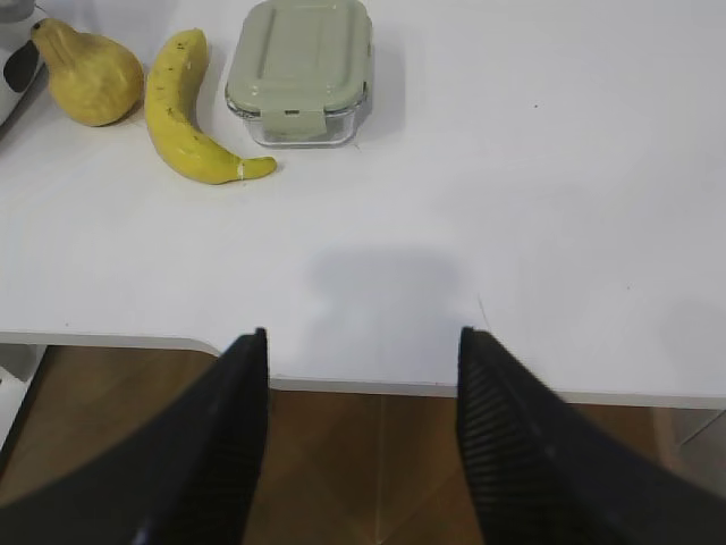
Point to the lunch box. [302, 70]
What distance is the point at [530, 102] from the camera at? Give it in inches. 18.6 inches
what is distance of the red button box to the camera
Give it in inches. not in frame
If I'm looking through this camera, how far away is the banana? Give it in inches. 17.7 inches
